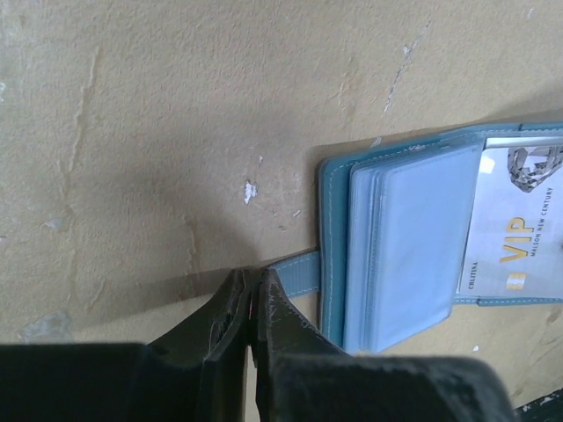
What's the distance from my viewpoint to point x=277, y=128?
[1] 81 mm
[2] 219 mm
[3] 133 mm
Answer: 3
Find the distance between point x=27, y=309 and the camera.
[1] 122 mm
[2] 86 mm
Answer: 1
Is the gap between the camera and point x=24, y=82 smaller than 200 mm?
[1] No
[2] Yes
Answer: 2
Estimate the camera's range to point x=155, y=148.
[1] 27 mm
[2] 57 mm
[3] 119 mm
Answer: 3
